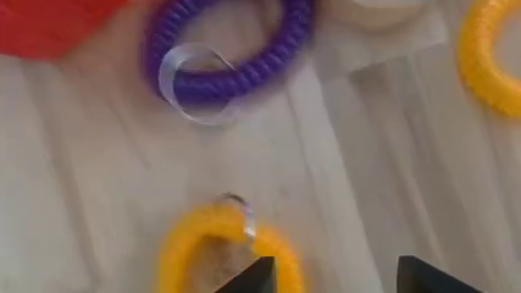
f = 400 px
Required end-effector translation to the red basket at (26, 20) (cm)? Round it. Reply in plain English. Answer: Along the gripper's own axes, the red basket is offset from the fingertips by 9 cm left, 6 cm up and 2 cm forward.
